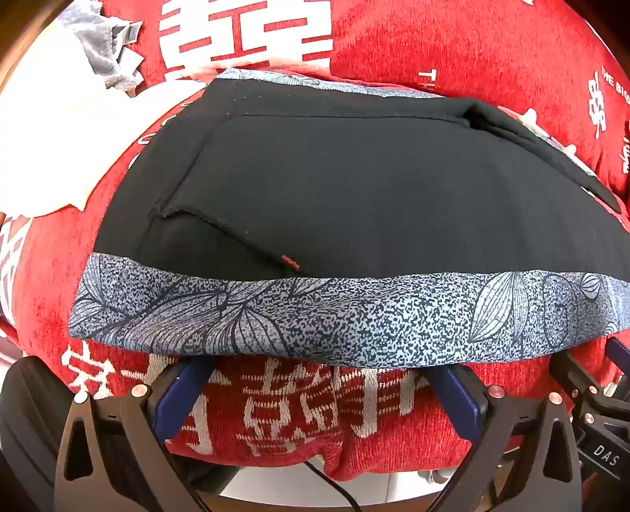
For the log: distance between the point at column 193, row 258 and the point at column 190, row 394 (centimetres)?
6.3 cm.
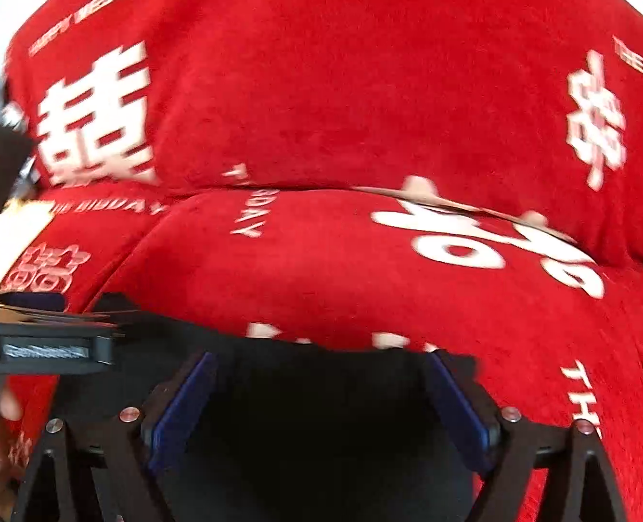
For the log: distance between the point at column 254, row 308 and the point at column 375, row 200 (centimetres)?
22.7 cm.
